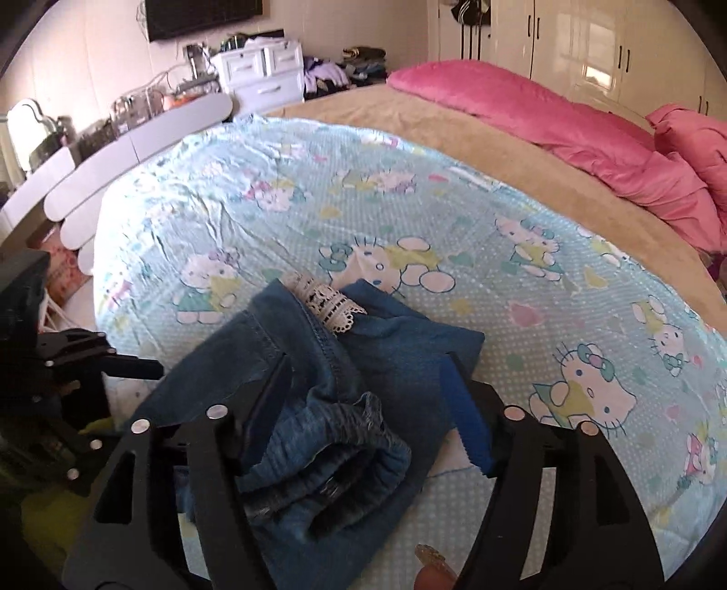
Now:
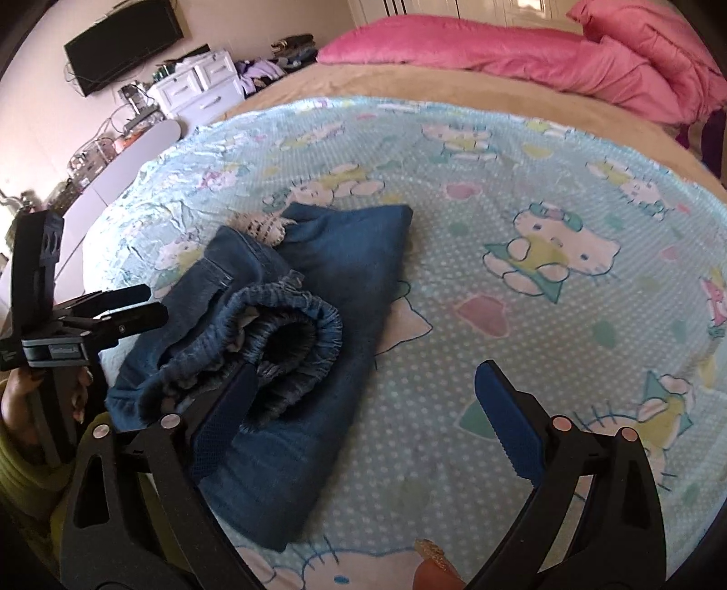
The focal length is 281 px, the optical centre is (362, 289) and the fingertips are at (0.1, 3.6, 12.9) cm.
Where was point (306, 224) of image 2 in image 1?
[377, 320]
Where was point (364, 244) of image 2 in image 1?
[437, 369]
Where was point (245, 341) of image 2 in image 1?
[314, 463]
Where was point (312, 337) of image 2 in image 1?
[373, 455]
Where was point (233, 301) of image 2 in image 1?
[313, 428]
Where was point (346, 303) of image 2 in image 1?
[409, 430]
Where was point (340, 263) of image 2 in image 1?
[407, 381]
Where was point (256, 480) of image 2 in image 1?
[299, 574]
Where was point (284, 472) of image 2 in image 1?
[328, 570]
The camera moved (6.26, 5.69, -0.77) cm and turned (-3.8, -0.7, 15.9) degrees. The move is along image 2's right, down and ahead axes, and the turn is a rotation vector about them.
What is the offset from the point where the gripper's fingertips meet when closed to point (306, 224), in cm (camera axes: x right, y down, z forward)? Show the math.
In image 1: (377, 320)
Lens distortion: small
Corrected for the turn = (377, 320) rotated by (3.8, 0.7, -15.9) degrees = (386, 296)
Disparity in x = 386 − 306 = 80 px
Pixels from centre = 386 − 362 = 24 px
Depth = (focal length × move right − pixels from centre × move ahead) / disparity = (281 × 6.26 − 24 × (-0.77)) / 80 = (1759.06 − (-18.48)) / 80 = 1777.54 / 80 = 22.2 cm
Right of the camera ≈ -4.6 cm
Down from the camera ≈ -5.3 cm
Offset = (right, down, depth) − fingertips = (-4.6, -5.3, 22.2) − (0.1, 3.6, 12.9) = (-4.7, -8.9, 9.3) cm
Between the fingers? no
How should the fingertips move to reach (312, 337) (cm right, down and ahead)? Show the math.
In image 1: (373, 455)
Lens distortion: too large to triangulate
Estimated depth ≈ 15.1 cm
Right of the camera = (x − centre x) × depth / focal length = (312 − 362) × 15.1 / 281 = -2.7 cm
Down from the camera = (y − centre y) × depth / focal length = (337 − 289) × 15.1 / 281 = 2.6 cm
Offset = (right, down, depth) − fingertips = (-2.7, 2.6, 15.1) − (0.1, 3.6, 12.9) = (-2.8, -1.0, 2.2) cm
Between the fingers? no
